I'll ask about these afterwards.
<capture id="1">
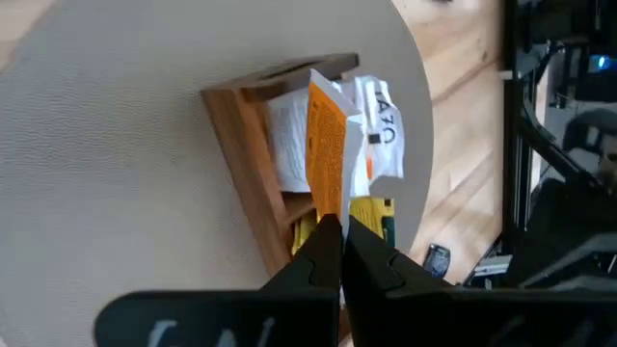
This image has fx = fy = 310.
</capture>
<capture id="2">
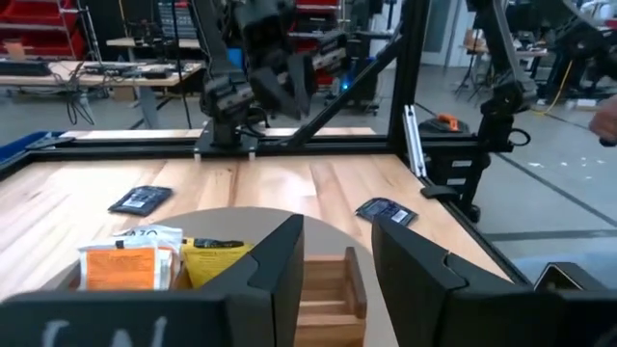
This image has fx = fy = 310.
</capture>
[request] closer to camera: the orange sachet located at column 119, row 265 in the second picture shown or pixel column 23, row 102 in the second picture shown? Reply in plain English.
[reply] Going with the orange sachet located at column 119, row 265 in the second picture shown.
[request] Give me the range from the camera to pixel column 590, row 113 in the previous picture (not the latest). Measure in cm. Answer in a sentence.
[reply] The depth is 20 centimetres.
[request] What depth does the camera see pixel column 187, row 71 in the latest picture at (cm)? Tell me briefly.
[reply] Around 192 centimetres.
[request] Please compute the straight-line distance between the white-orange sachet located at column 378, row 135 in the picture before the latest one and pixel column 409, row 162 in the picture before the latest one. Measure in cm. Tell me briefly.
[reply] Close to 17 centimetres.
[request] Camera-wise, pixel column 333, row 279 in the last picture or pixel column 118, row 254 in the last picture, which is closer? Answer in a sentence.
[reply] Pretty sure it's pixel column 118, row 254 in the last picture.
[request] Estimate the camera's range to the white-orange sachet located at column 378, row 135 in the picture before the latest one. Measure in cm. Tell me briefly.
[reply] Roughly 18 centimetres from the viewpoint.
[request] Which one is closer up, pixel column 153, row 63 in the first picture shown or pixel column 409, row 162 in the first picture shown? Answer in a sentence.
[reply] Pixel column 153, row 63 in the first picture shown sits closer.
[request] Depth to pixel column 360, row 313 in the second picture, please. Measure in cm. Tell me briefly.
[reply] Depth: 24 centimetres.
